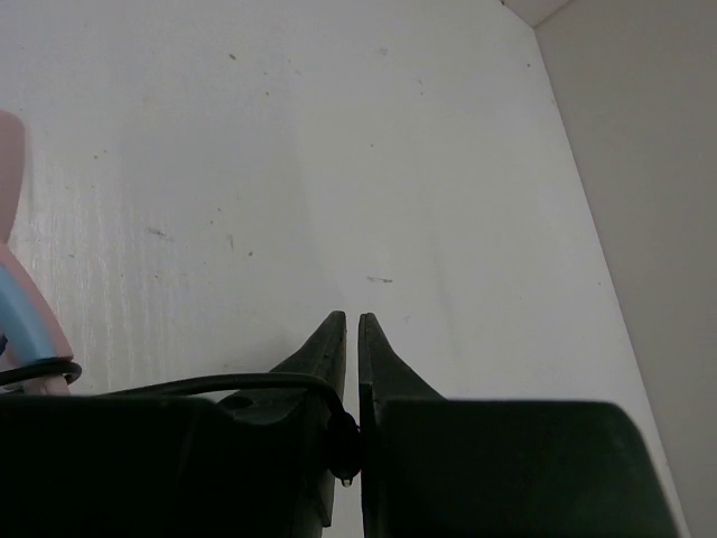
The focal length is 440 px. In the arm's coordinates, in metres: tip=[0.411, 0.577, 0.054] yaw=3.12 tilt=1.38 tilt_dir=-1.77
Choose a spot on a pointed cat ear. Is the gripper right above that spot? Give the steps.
Pointed cat ear: pixel (11, 154)
Going straight down, the gripper lands at: (297, 341)
Gap right in the picture ≈ -0.102 m
Gap up in the picture ≈ 0.036 m
Picture right, in the arm's axes = (cos(yaw), sin(yaw)) = (cos(3.12), sin(3.12)) = (-1.000, 0.022)
Picture up, in the arm's axes = (-sin(yaw), cos(yaw)) = (-0.022, -1.000)
Move = gap right × picture right + gap up × picture up = -0.102 × (-1.000, 0.022) + 0.036 × (-0.022, -1.000) = (0.101, -0.038) m
New position = tip + move = (0.411, 0.577) + (0.101, -0.038) = (0.512, 0.539) m
Length of the move = √(0.101² + (-0.038)²) = 0.108 m
Lined up (within 0.02 m)? 0.108 ≥ 0.02, so no
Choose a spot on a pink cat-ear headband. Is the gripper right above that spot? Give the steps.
Pink cat-ear headband: pixel (36, 346)
Going straight down, the gripper lands at: (297, 341)
Gap right in the picture ≈ -0.082 m
Gap up in the picture ≈ -0.018 m
Picture right, in the arm's axes = (cos(yaw), sin(yaw)) = (cos(3.12), sin(3.12)) = (-1.000, 0.022)
Picture up, in the arm's axes = (-sin(yaw), cos(yaw)) = (-0.022, -1.000)
Move = gap right × picture right + gap up × picture up = -0.082 × (-1.000, 0.022) + (-0.018) × (-0.022, -1.000) = (0.082, 0.016) m
New position = tip + move = (0.411, 0.577) + (0.082, 0.016) = (0.493, 0.593) m
Length of the move = √(0.082² + 0.016²) = 0.084 m
Lined up (within 0.02 m)? 0.084 ≥ 0.02, so no
